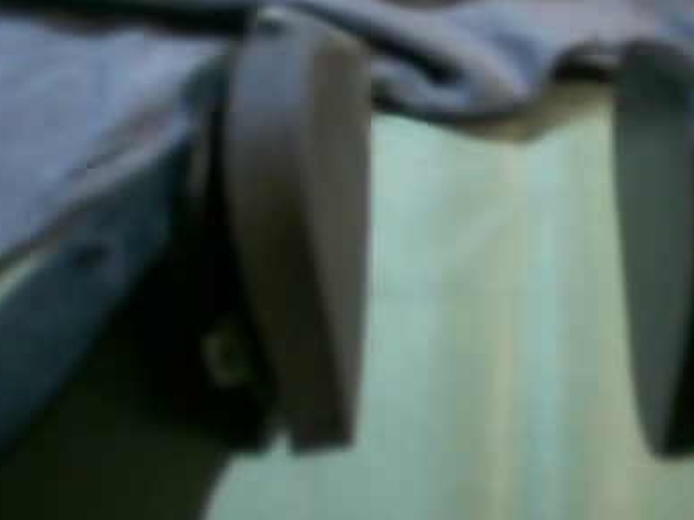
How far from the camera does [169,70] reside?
309 mm

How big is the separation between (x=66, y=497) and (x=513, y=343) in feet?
0.592

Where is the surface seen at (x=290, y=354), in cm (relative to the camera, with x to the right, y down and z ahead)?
(-0.5, 0.9, 9.6)

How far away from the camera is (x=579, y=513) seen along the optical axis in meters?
0.224

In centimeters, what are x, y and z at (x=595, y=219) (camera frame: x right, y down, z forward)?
(6.7, -1.1, 25.4)

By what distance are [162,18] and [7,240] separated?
0.276 feet

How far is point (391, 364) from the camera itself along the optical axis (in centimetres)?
25.1

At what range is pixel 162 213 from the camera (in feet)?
0.300

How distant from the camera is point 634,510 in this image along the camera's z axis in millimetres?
221

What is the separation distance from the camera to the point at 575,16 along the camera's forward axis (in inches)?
11.10

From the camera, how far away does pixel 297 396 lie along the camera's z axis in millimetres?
99

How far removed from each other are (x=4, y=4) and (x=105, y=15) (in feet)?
0.122

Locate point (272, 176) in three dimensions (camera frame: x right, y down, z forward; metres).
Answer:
(-0.006, -0.008, 0.089)

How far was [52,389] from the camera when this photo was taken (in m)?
0.072

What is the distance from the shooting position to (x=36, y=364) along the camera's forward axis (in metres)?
0.075
